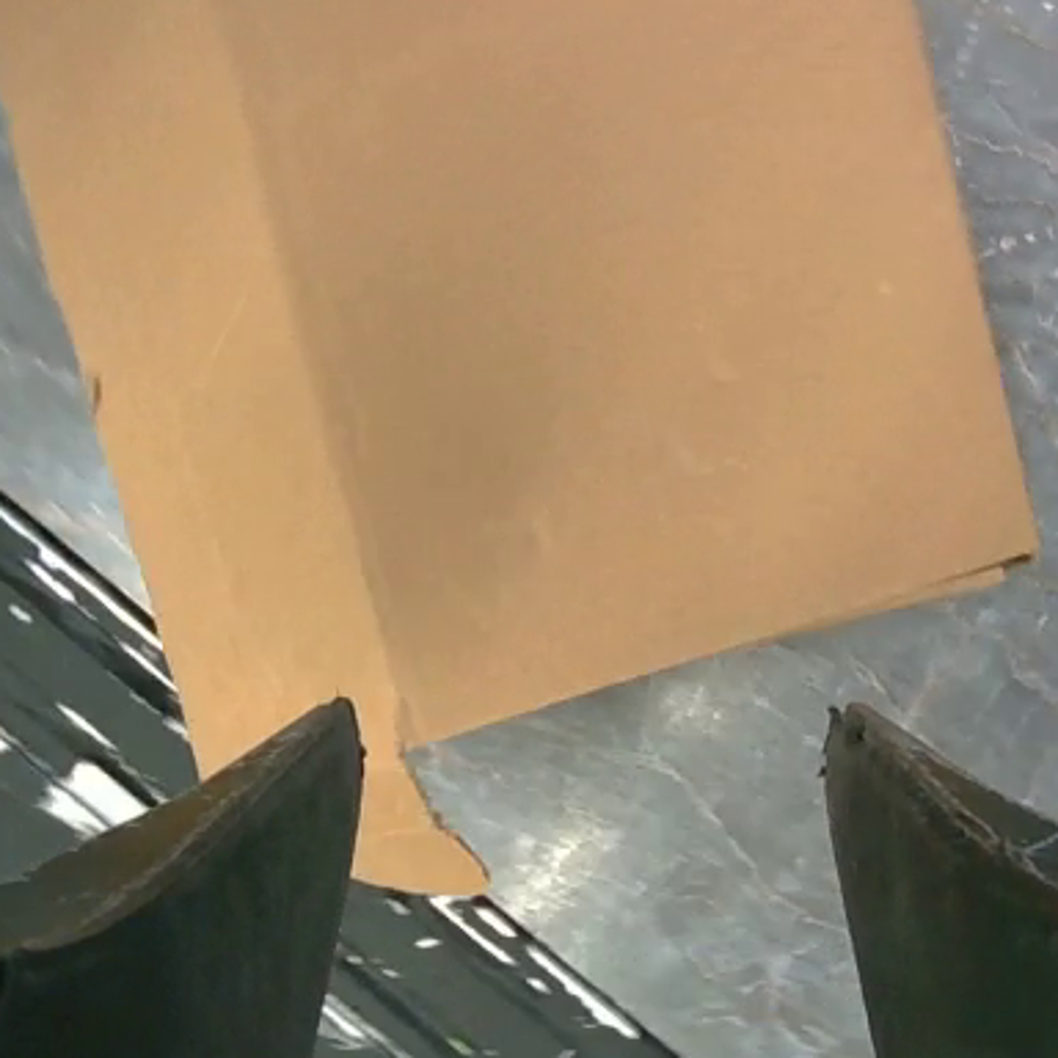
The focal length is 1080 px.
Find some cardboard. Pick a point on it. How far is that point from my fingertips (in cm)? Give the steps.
Where the fingertips would meet: pixel (589, 734), depth ≈ 14.9 cm
Cardboard: pixel (522, 290), depth ≈ 22.9 cm
Forward = object depth - fingertip depth = 22.9 - 14.9 = 8.0 cm
Right of the fingertips ≈ -1.5 cm
Down from the fingertips ≈ -8.6 cm
Straight-line distance = √(forward² + right² + down²) = √(8.0² + (-1.5)² + (-8.6)²) = 11.8 cm
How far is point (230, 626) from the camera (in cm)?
24.4
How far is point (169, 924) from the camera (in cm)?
8.4
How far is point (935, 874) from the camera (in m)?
0.104
